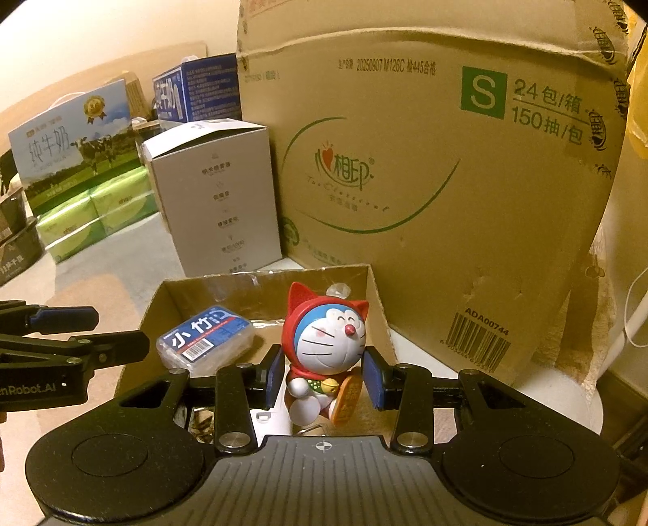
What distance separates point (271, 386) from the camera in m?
0.099

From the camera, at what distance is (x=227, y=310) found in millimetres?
287

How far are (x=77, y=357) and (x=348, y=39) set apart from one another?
261 millimetres

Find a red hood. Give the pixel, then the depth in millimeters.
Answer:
(291, 331), 132 millimeters

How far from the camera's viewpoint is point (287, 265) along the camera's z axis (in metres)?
0.399

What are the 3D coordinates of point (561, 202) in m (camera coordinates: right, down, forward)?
(0.134, -0.044, 0.127)

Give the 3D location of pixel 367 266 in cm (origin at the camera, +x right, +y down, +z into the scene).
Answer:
(4.2, -1.3, 28.1)

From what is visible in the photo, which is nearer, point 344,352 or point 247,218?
point 344,352

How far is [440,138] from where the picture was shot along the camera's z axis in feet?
0.557

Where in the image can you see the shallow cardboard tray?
(242, 287)

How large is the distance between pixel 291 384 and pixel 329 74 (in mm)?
229

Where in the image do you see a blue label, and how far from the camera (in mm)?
(206, 338), 249 mm

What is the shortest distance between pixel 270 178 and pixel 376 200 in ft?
0.489

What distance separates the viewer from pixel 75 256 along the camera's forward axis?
0.443 metres

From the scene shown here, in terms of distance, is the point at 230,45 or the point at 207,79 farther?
the point at 230,45

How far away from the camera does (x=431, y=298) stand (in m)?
0.244

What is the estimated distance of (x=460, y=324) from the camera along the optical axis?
9.13 inches

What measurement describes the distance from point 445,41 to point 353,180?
0.142 m

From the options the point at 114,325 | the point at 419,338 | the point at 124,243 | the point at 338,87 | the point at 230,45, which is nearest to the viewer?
the point at 338,87

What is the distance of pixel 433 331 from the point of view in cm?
26.1
